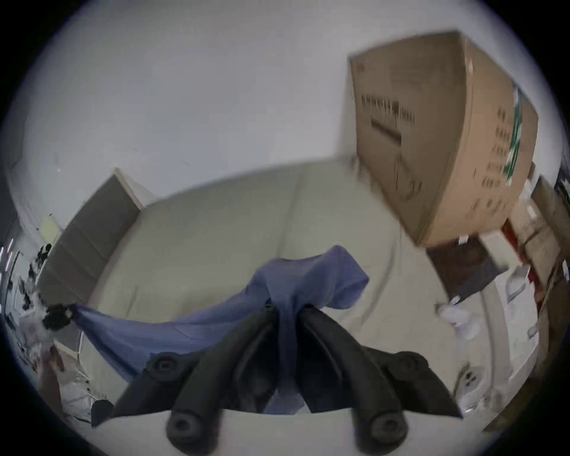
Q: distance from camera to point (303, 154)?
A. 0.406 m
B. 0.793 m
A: B. 0.793 m
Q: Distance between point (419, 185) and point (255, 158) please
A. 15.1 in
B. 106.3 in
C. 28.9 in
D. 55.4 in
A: C. 28.9 in
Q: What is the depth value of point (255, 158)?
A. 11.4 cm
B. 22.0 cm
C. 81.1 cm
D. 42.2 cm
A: C. 81.1 cm
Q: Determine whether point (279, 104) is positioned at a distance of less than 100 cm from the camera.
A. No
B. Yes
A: B. Yes
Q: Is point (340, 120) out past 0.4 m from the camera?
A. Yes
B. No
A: A. Yes
